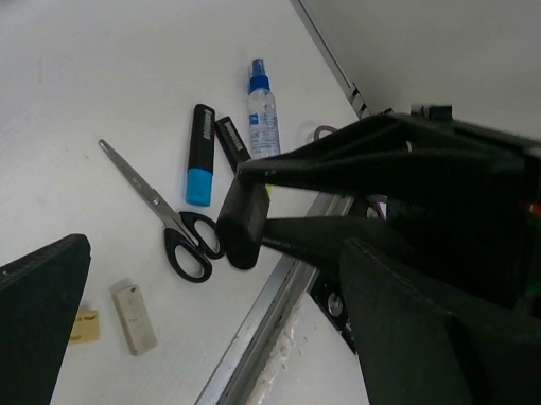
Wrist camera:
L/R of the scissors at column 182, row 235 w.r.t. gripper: left
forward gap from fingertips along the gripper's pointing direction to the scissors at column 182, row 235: 0.131 m
